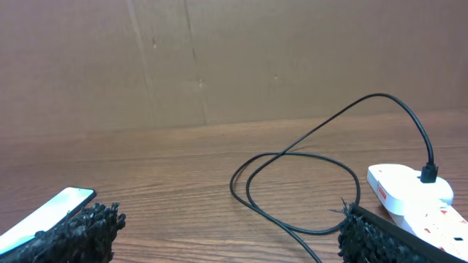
(1) In a horizontally flipped copy of this photo, is the connector to the right or left of the phone?
Solution: left
(2) Is the gripper's left side, from the camera's view, the side facing the phone?
Solution: yes
(3) Were the connector dragged directly toward the gripper, would it drift right or left in this view?
Solution: left
